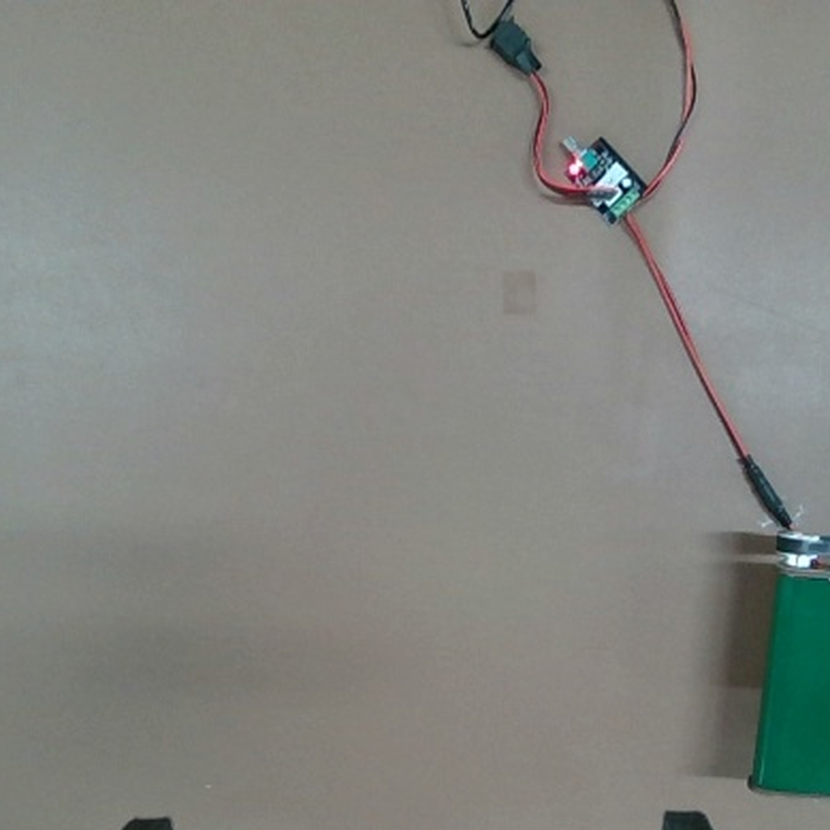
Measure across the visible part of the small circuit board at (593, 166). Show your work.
Physical span ≈ 6.4 cm
Edges: (570, 139), (630, 208)
Apparent span = √((630 - 570)² + (208 - 139)²) = 91 px
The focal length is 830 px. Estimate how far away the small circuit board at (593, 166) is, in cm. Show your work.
Distance = focal length × physical span / apparent span = 830 × 6.4 / 91 = 58.4 cm
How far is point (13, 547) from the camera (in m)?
0.609
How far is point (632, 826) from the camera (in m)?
0.638
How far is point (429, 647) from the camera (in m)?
0.619
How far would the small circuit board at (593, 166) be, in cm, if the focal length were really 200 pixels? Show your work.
Distance = focal length × physical span / apparent span = 200 × 6.4 / 91 = 14.1 cm
